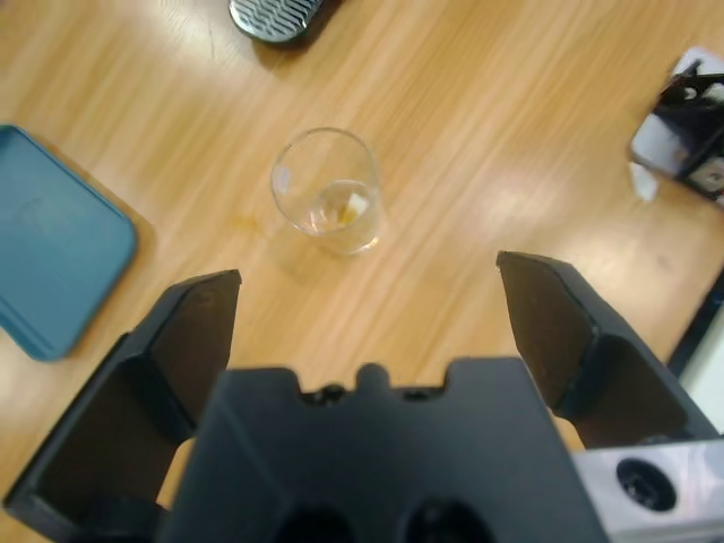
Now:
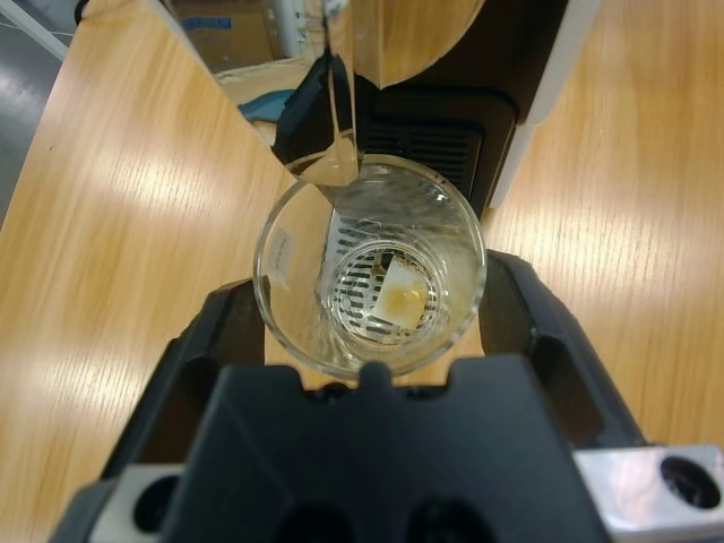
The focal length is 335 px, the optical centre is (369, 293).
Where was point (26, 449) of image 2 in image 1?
[28, 74]
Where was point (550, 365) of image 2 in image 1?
on the gripper
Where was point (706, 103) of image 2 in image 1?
out of view
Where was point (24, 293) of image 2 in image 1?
out of view
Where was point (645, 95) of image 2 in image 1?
out of view
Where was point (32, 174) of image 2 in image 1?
out of view
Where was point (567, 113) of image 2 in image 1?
out of view
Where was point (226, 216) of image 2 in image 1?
out of view
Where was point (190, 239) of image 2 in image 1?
out of view
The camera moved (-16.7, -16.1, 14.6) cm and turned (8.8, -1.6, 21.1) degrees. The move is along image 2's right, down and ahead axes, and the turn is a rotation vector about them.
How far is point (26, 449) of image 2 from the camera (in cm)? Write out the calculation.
Same point in image 1: (28, 74)
Lens distortion: too large to triangulate
Depth by eye ≈ 25.3 cm
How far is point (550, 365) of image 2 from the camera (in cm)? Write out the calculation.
Same point in image 1: it moves with the camera, so can't triangulate
Depth by eye ≈ 7.8 cm
